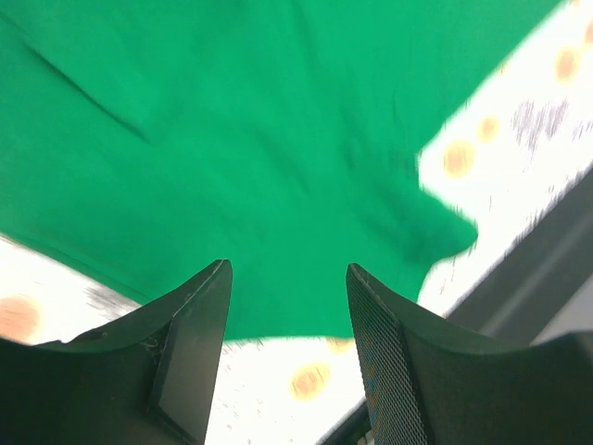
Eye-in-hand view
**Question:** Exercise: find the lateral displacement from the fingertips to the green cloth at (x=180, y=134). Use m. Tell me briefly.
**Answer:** Maybe 0.061 m to the left.

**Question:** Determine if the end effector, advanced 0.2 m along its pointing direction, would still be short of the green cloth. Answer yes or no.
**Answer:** no

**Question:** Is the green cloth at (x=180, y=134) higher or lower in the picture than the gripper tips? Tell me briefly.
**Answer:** In the picture, the green cloth at (x=180, y=134) appears higher than the gripper tips.

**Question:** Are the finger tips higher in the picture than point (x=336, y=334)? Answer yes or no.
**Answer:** Yes.

